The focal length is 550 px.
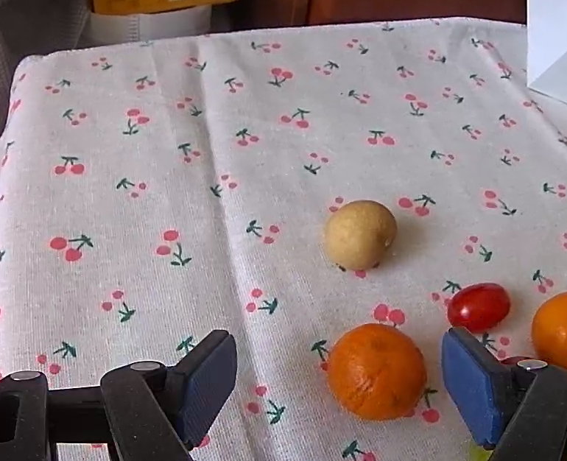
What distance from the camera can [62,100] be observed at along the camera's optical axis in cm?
26.4

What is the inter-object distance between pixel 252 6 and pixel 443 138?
0.25 metres

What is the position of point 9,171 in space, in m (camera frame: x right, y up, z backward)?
(-0.128, 0.026, -0.232)

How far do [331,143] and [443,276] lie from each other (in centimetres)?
8.8

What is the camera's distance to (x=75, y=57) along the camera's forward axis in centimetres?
29.1

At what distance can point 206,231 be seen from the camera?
224 mm

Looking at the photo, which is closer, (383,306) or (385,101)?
(383,306)

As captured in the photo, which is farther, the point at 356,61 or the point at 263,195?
the point at 356,61

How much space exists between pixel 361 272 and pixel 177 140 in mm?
106

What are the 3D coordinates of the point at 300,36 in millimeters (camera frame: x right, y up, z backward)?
(9, 118, -322)

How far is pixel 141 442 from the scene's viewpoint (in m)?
0.08

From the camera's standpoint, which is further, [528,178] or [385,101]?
[385,101]

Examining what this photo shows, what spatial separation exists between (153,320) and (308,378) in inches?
2.33

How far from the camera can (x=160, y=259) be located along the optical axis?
0.696 feet

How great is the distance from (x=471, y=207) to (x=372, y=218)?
0.07 m

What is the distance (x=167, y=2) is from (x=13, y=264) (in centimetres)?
31.7

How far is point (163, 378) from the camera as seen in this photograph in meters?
0.10

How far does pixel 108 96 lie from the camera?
0.27 meters

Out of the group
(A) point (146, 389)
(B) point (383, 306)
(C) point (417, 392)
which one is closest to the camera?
(A) point (146, 389)

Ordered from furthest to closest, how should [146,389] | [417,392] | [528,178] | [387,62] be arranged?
[387,62] → [528,178] → [417,392] → [146,389]

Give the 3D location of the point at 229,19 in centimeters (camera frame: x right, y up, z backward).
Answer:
(-5.4, 19.6, -48.7)

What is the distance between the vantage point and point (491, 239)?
23.6 centimetres

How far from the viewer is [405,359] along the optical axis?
169mm
